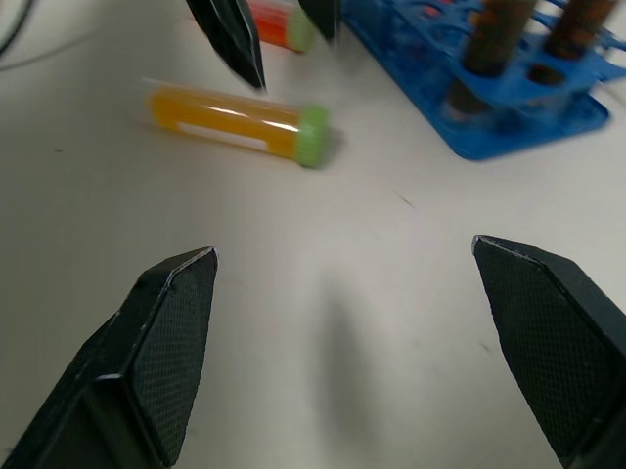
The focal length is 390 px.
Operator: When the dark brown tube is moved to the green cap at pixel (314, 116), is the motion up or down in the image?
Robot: Down.
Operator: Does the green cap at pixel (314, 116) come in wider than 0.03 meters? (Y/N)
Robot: N.
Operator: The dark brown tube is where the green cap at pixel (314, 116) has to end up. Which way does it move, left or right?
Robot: Right.
